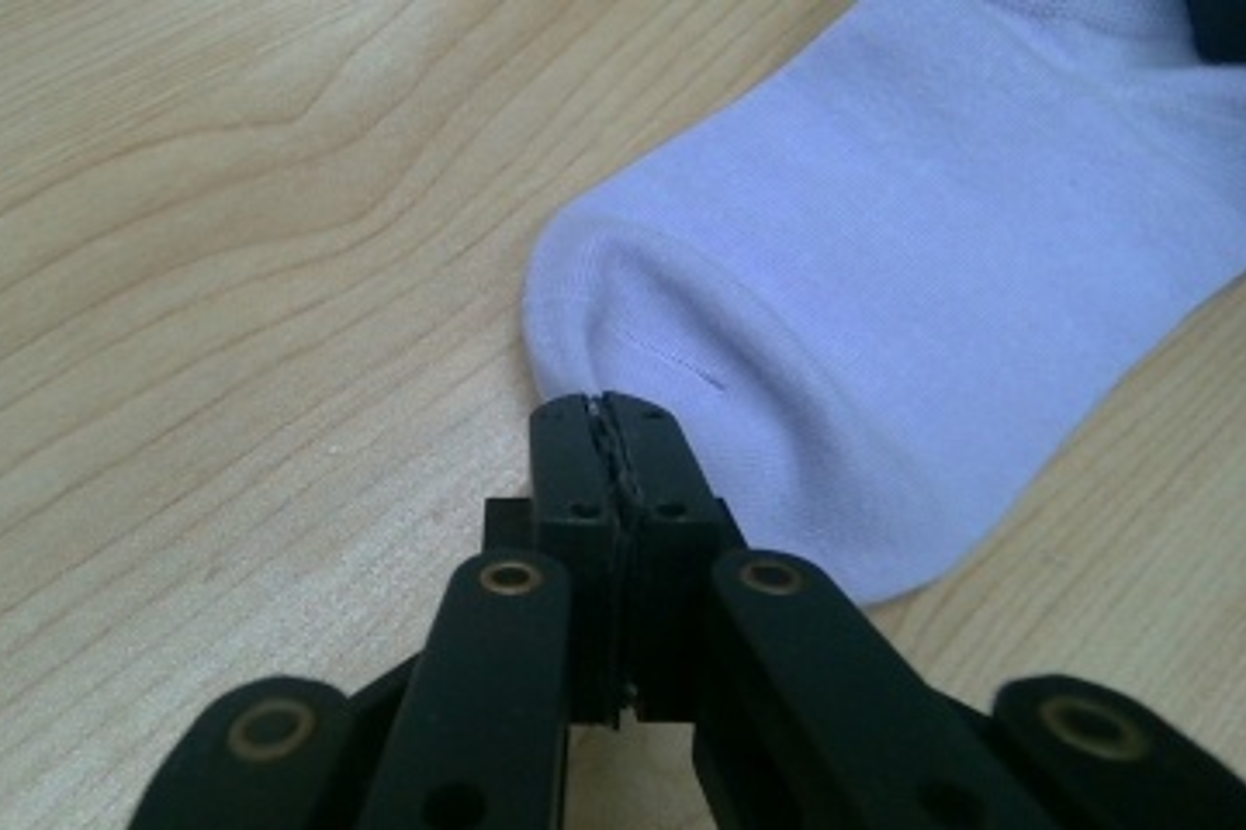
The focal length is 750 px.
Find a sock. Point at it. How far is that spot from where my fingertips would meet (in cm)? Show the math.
Where the fingertips would meet: at (580, 465), depth ≈ 11.4 cm
Sock: at (873, 278), depth ≈ 11.5 cm
Ahead = object depth − fingertip depth = 11.5 − 11.4 = 0.1 cm
Right of the fingertips ≈ 4.5 cm
Down from the fingertips ≈ -2.8 cm
Distance = √(ahead² + right² + down²) = √(0.1² + 4.5² + (-2.8)²) = 5.3 cm
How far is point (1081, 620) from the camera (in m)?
0.113
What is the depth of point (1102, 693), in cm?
5.6
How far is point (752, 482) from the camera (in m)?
0.097
